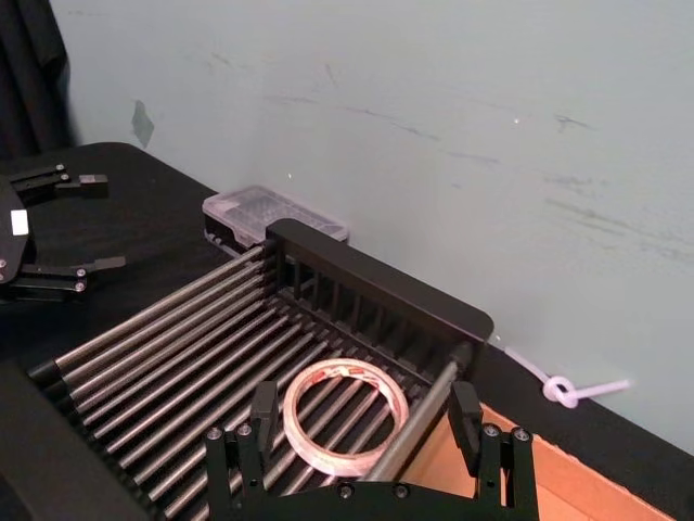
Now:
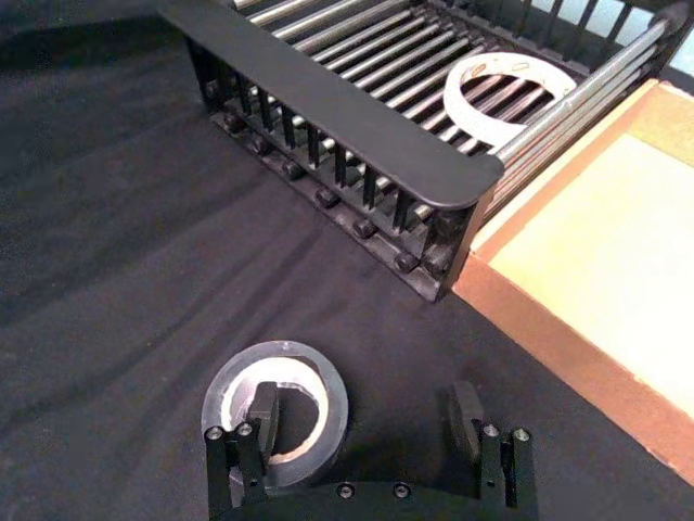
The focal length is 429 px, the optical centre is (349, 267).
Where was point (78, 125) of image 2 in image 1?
out of view
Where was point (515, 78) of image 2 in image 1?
[355, 378]
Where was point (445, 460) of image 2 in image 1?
out of view
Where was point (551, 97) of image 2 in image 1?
[386, 399]
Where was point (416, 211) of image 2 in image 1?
out of view
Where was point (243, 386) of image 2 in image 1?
out of view
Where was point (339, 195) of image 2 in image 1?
out of view
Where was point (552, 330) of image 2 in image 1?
out of view
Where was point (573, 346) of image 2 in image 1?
out of view
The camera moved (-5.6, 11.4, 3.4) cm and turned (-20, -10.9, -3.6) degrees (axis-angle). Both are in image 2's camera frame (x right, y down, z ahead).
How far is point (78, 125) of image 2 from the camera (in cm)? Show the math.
Same point in image 1: out of view, so can't triangulate
Estimated depth ≈ 31.0 cm
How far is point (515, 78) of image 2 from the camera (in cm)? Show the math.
Same point in image 1: (355, 378)
Lens distortion: small
With the camera's turn undone = (355, 378) rotated by (20, 10.9, 3.6) degrees = (435, 229)
Parallax in y = 229 - 78 = 151 px
Pixels from centre = 229 - 267 = -38 px
Depth = (focal length · move down - pixels from centre · move ahead) / parallax = (429 · 11.4 - (-38) · 3.4) / 151 = (4890.6 - (-129.2)) / 151 = 5019.8 / 151 = 33.2 cm
